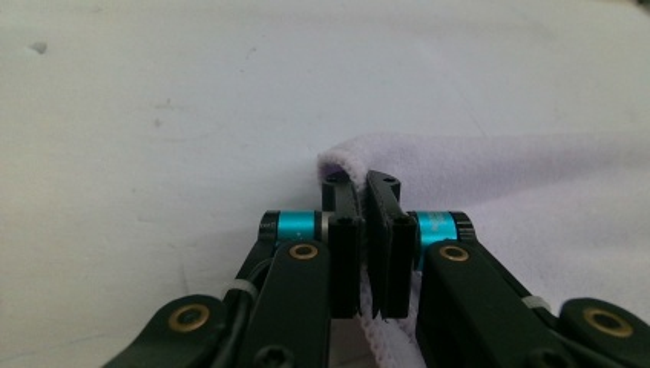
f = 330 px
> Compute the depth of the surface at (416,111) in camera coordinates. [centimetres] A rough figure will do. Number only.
17
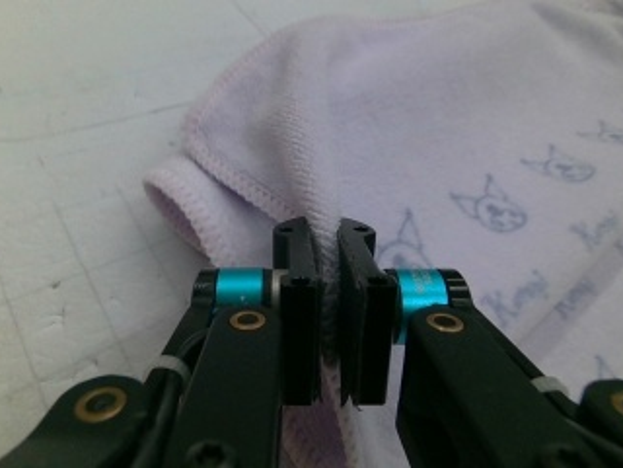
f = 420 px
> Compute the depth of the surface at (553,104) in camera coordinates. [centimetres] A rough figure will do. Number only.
22
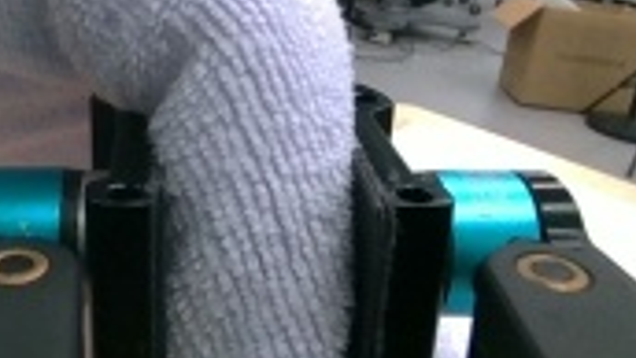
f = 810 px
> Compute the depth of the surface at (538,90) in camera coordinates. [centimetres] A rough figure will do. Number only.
312
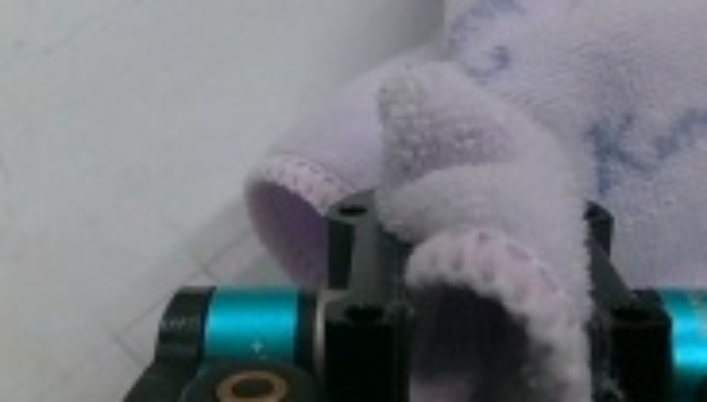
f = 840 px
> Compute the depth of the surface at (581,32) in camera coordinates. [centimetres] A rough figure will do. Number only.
12
